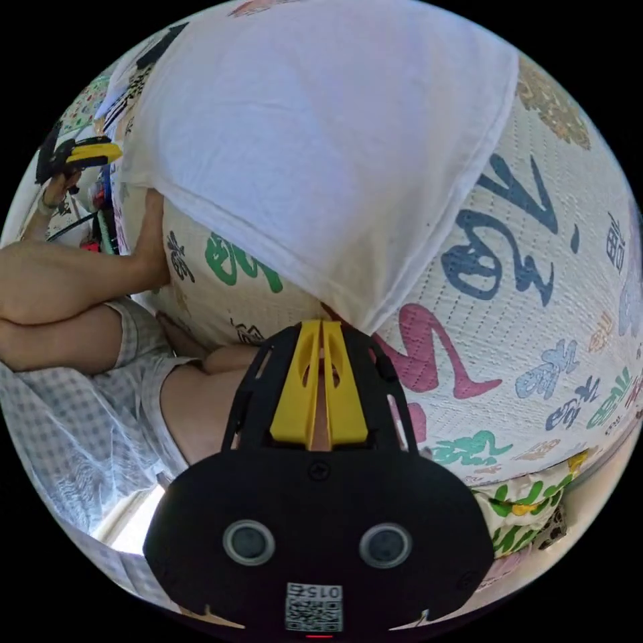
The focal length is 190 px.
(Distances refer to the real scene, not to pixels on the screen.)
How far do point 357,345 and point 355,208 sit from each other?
0.091 m

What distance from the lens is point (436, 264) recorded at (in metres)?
0.110

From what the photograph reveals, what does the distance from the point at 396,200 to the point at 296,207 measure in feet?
0.239

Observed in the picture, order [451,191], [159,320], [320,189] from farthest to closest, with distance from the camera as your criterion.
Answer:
1. [159,320]
2. [320,189]
3. [451,191]

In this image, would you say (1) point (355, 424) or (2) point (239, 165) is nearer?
(1) point (355, 424)

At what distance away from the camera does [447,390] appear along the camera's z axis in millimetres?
156

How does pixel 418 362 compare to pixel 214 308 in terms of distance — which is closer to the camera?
pixel 418 362

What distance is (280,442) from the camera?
0.190ft

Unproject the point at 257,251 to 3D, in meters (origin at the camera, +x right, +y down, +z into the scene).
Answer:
(-0.056, -0.068, 0.158)

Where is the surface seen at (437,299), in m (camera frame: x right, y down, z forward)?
(0.087, -0.020, 0.122)

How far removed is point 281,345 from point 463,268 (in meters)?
0.128

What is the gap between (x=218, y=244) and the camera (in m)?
0.171

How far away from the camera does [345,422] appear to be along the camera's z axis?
0.204 feet

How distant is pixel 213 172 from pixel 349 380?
0.215 m

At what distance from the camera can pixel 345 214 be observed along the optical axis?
0.384 feet

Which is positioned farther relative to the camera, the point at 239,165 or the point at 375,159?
the point at 239,165

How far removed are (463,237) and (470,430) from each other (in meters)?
0.226

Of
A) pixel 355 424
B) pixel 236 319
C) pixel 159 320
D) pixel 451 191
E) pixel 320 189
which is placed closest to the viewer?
pixel 355 424

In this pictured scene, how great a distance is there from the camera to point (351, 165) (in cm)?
9.7

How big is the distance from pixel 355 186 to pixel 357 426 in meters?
0.136

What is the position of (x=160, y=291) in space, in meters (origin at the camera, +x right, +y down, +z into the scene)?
(-0.372, -0.081, 0.344)

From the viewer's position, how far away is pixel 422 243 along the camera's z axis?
0.352ft

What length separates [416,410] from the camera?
0.186m
